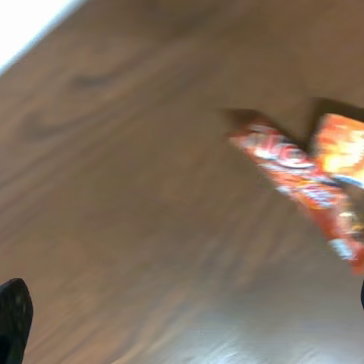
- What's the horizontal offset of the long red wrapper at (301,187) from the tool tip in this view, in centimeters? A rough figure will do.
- About 11 cm right, I think.
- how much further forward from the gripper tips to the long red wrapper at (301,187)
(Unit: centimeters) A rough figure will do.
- 20 cm forward.
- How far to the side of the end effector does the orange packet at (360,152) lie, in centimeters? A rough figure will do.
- Estimate: 15 cm right.
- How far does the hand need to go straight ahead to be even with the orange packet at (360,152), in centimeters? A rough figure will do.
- 21 cm ahead.
